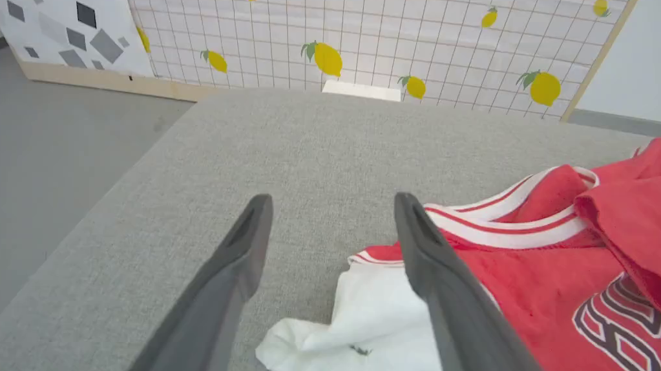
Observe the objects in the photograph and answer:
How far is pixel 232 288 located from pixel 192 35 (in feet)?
3.292

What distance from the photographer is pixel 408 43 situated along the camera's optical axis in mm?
810

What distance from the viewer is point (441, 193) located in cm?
27.9

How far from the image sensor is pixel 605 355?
180 millimetres

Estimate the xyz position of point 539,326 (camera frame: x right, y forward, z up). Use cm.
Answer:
(11.3, 17.0, -7.6)

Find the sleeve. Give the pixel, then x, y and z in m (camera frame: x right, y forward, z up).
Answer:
(360, 359), at (0.016, 0.169, -0.093)

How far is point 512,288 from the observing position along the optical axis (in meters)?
0.181

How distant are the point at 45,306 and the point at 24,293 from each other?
26mm

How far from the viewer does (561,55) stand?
771mm

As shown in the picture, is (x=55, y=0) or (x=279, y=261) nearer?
(x=279, y=261)

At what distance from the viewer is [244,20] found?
2.738 ft

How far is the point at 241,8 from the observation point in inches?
31.96

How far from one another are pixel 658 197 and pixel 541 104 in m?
0.759

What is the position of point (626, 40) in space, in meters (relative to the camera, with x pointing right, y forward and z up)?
(0.845, 0.872, 0.413)

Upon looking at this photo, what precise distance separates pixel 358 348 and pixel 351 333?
0.57 inches

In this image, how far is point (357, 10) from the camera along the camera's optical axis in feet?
2.542

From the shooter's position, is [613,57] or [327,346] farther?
[613,57]

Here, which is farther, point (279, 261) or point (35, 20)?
point (35, 20)
